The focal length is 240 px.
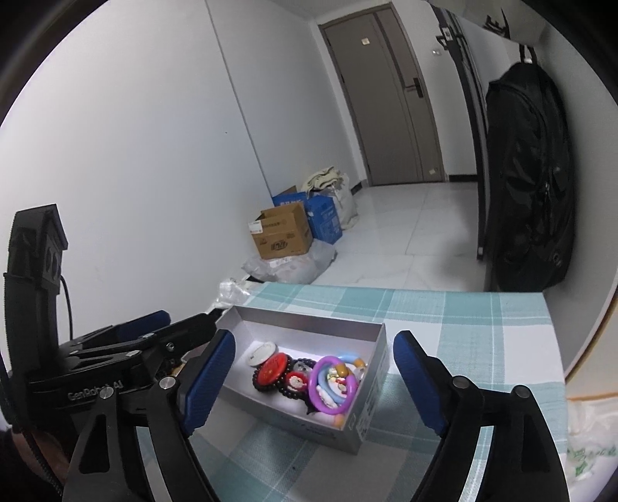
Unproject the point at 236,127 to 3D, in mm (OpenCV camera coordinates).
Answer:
(-427, -762, 1076)

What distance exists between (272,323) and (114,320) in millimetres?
843

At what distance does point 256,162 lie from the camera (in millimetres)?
1233

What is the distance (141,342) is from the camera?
0.093m

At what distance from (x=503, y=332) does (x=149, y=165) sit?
45.02 inches

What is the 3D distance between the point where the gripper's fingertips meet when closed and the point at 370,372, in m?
0.057

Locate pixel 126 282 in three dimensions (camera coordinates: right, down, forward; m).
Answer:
(-0.731, 0.055, 0.713)

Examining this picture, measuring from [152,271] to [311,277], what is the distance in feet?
2.376

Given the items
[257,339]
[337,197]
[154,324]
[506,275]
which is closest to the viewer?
[154,324]

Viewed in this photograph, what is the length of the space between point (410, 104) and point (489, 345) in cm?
231.0

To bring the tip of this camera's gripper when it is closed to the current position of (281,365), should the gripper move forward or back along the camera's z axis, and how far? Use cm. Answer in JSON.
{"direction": "forward", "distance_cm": 8.8}

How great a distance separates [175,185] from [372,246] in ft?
3.422

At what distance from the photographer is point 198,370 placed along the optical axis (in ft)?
0.247

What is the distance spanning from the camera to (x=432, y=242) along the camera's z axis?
3.770ft

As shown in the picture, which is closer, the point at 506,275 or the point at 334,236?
the point at 506,275

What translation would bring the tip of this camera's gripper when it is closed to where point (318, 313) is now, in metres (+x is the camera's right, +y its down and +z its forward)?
(0.003, 0.024, 0.183)

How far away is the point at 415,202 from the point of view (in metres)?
1.687

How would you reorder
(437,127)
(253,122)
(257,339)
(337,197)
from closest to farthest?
(257,339) < (253,122) < (337,197) < (437,127)

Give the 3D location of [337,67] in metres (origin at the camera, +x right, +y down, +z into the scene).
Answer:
(0.219, -2.020, 1.758)

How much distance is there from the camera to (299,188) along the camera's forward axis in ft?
5.189

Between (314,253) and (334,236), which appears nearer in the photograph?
(314,253)

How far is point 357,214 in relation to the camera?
1711 millimetres

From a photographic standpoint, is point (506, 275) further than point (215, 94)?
No

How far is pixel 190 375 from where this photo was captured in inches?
2.86

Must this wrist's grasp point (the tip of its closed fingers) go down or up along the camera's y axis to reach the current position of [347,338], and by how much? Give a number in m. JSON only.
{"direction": "down", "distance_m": 0.027}

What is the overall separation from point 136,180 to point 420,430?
1079mm

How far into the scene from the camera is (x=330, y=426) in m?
0.119
